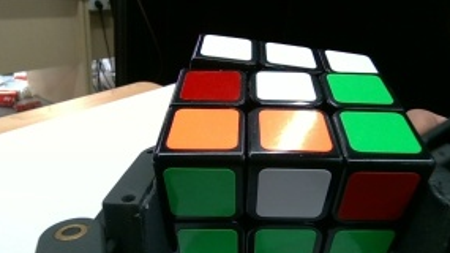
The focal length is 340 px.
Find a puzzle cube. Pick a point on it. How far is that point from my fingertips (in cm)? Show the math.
Where the fingertips would meet: pixel (274, 180), depth ≈ 11.2 cm
Puzzle cube: pixel (288, 177), depth ≈ 8.0 cm
Ahead = object depth − fingertip depth = 8.0 − 11.2 = -3.2 cm
Right of the fingertips ≈ 0.0 cm
Down from the fingertips ≈ -0.3 cm
Straight-line distance = √(ahead² + right² + down²) = √((-3.2)² + 0.0² + (-0.3)²) = 3.2 cm
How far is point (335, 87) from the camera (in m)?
0.10
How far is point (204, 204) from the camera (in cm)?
8.5
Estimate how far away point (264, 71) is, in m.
0.10
